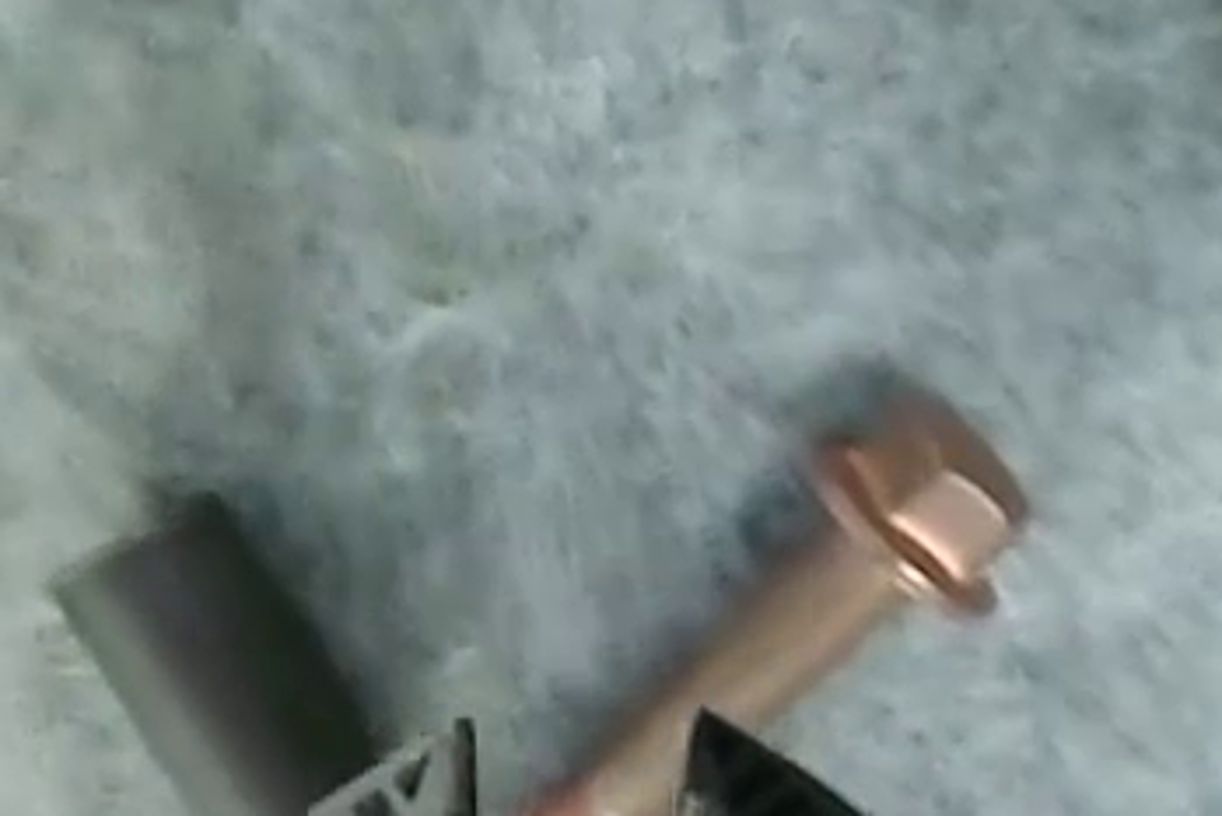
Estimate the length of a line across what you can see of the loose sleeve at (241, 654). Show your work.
Actual size ≈ 2.0 cm
Edge pixels: (135, 724), (305, 613)
Apparent size = √((305 − 135)² + (724 − 613)²) = 203 px
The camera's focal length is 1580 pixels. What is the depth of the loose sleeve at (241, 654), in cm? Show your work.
Depth = focal length × actual size / apparent size = 1580 × 2.0 / 203 = 15.6 cm
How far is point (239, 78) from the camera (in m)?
0.155
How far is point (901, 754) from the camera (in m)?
0.154
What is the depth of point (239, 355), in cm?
16.0
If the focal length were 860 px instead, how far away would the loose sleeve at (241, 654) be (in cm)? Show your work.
Depth = focal length × actual size / apparent size = 860 × 2.0 / 203 = 8.5 cm
